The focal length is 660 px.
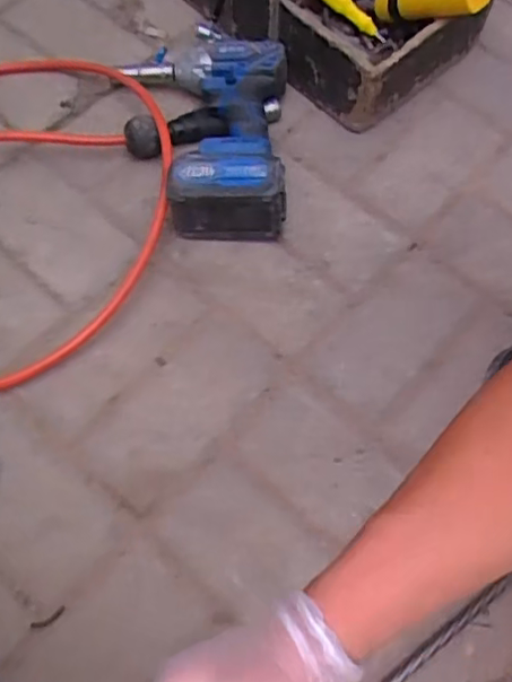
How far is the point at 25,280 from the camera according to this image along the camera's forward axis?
2.165 feet

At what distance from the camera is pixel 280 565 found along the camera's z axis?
1.824 ft

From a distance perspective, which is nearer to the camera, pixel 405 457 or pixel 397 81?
pixel 405 457

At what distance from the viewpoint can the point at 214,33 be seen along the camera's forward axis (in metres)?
0.750

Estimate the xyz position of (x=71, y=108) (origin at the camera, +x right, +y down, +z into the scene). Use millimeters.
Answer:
(-210, -265, 742)

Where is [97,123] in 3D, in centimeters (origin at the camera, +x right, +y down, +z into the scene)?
(-18.1, -25.0, 74.5)

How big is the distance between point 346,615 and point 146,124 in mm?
533

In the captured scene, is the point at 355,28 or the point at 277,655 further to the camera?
the point at 355,28

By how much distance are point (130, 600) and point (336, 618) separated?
0.268m

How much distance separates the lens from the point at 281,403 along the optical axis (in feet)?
2.011

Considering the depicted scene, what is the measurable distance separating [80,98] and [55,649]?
56.1 centimetres

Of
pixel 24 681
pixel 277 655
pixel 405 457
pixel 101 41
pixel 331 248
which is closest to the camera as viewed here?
pixel 277 655

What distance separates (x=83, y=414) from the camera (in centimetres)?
60.6

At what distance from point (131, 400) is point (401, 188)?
0.366m

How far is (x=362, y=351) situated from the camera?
2.089 ft

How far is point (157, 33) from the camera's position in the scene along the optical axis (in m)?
0.792

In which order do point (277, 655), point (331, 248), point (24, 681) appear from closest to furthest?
point (277, 655) < point (24, 681) < point (331, 248)

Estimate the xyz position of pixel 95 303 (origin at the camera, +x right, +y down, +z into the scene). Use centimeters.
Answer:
(-15.8, -3.8, 65.2)

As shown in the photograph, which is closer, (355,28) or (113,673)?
(113,673)

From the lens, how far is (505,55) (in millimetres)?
778

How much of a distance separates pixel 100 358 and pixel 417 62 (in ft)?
1.516

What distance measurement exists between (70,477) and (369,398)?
278 millimetres

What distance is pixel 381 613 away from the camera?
0.332 m
